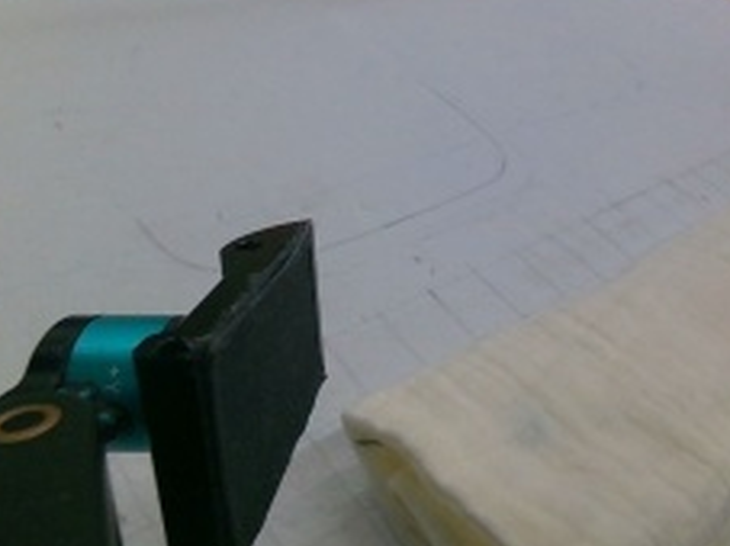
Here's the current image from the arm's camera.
Comparing pixel 435,425 with pixel 172,441, the object at greater depth is pixel 435,425.
Between pixel 233,181 and the cloth at 635,412, the one closer to the camera is the cloth at 635,412.
Measured point to point, pixel 554,91 and the cloth at 635,412 are 214 mm apart.
From the viewpoint of this photo, pixel 554,91 is 335 mm away.
In this image, the depth of pixel 635,85 is roughly 356 mm.
The distance from the camera to pixel 249,464 is 79 mm.
Seen from the camera, pixel 654,505 lies at a depth of 144 mm.
